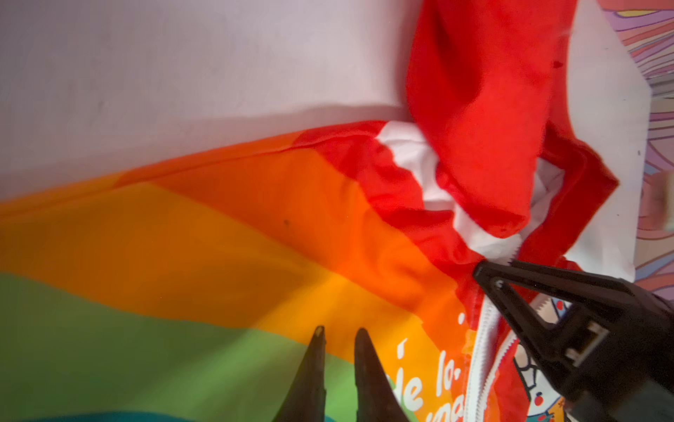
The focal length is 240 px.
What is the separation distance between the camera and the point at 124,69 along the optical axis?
0.272ft

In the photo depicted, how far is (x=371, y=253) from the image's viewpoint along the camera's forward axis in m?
0.127

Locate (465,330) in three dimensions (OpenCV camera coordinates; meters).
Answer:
(0.103, 0.092, 0.190)

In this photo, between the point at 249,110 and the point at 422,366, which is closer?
the point at 249,110

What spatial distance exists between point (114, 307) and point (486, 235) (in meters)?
0.205

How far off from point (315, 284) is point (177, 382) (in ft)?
0.196

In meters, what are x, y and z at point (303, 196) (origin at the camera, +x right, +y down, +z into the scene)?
(-0.015, -0.004, 0.102)

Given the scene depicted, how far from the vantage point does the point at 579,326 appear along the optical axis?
0.150 meters

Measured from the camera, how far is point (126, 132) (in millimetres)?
84

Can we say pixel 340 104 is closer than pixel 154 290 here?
No

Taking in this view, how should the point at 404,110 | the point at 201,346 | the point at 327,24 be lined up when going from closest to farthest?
1. the point at 201,346
2. the point at 327,24
3. the point at 404,110

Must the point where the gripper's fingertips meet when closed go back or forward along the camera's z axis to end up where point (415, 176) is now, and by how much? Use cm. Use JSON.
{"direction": "forward", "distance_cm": 3.7}

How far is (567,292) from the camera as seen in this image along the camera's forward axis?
0.514 ft

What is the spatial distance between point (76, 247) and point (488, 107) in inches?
6.69

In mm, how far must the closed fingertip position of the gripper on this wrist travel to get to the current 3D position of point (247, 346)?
37

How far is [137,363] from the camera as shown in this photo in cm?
7.8

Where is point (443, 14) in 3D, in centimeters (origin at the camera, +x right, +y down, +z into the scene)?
(5.3, -9.0, 11.7)

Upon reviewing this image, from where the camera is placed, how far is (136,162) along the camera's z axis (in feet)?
0.283

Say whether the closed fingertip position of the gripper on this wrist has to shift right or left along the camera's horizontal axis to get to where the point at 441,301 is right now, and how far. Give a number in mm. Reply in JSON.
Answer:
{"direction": "right", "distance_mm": 73}

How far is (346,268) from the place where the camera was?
0.395 ft

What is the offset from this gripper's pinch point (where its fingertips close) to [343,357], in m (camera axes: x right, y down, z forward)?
(0.003, 0.022, 0.027)

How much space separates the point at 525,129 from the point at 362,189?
3.65 inches

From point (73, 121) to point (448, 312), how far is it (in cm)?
21.8

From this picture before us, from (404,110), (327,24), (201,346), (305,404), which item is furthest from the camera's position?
(404,110)

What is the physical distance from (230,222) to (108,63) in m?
0.065

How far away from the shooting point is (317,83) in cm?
11.7

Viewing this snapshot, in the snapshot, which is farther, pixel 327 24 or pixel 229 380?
pixel 327 24
